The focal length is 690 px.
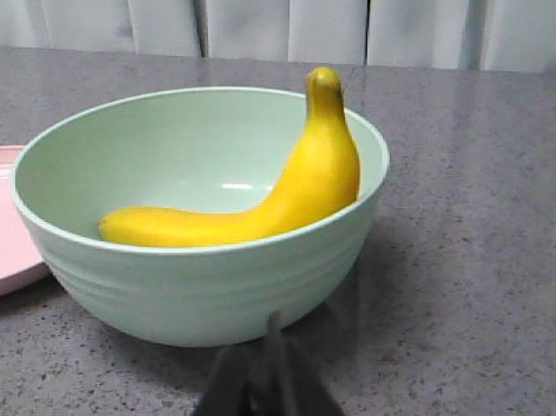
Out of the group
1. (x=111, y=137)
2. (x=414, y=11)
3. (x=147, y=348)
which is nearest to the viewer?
(x=147, y=348)

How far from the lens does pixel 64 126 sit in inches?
15.86

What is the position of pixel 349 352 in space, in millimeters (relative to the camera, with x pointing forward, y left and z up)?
(368, -38, -77)

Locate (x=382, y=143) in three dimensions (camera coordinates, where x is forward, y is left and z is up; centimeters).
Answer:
(36.9, -5.5, 3.5)

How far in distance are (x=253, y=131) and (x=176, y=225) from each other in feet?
0.348

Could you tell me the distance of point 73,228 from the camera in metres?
0.392

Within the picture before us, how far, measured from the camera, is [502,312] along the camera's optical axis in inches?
15.65

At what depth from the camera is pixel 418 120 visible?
0.647 metres

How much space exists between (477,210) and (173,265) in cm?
28.3

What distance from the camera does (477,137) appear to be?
0.610 meters

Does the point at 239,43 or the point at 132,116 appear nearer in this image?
the point at 132,116

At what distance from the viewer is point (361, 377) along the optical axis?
1.156 feet

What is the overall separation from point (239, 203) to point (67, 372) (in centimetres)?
15.8

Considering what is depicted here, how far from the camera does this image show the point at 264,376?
102 mm

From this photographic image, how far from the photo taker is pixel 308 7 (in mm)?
775

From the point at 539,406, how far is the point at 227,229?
0.174 metres

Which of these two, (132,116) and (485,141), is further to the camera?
(485,141)

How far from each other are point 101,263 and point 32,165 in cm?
10.1

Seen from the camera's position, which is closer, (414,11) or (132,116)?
(132,116)

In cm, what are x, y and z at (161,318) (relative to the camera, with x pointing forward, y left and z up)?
(31.9, 5.4, -5.2)

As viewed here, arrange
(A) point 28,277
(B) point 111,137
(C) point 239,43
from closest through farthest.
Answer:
1. (A) point 28,277
2. (B) point 111,137
3. (C) point 239,43

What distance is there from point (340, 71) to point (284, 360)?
0.695 meters

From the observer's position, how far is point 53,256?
1.046 ft
